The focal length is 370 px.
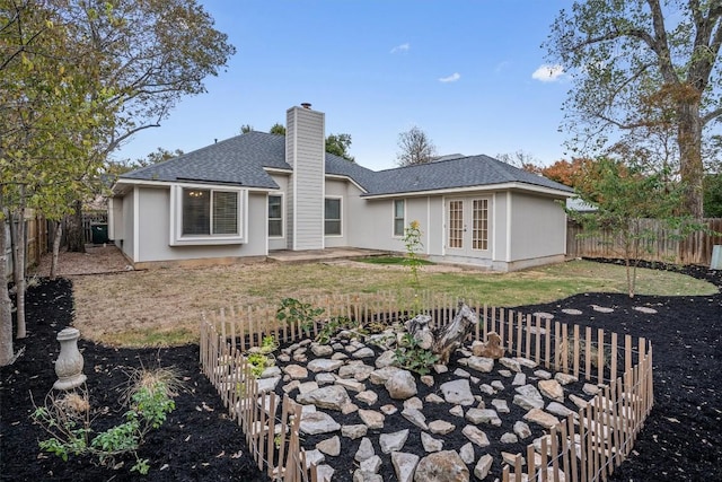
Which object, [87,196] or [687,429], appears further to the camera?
[87,196]

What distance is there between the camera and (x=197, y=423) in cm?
275

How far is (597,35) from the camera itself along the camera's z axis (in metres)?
15.0

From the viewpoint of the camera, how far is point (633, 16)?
46.5ft

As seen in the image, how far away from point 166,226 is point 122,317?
560cm

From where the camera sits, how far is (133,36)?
1247cm

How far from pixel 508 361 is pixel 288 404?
8.54 ft

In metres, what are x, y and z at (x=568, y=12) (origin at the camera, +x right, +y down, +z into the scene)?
(8.41, -9.26, 15.22)

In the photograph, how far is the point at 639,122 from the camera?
48.0ft

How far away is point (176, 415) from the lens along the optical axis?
9.30 feet

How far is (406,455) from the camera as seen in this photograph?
2.34 metres

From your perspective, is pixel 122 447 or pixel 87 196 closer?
pixel 122 447

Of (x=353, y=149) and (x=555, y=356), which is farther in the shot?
(x=353, y=149)

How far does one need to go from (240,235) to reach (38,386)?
8297mm

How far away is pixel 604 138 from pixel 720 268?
6.82m

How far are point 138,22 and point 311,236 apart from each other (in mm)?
9137

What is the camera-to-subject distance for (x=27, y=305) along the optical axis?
20.5 ft

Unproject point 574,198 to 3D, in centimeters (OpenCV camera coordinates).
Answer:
(503, -101, 882)

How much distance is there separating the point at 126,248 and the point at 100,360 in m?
10.4

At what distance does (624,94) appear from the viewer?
15.1 m

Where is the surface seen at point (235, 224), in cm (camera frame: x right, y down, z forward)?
(-381, -51, 1135)

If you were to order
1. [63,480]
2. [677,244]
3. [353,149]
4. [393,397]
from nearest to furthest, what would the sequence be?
[63,480] < [393,397] < [677,244] < [353,149]

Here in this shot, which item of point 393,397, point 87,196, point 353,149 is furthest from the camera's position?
point 353,149
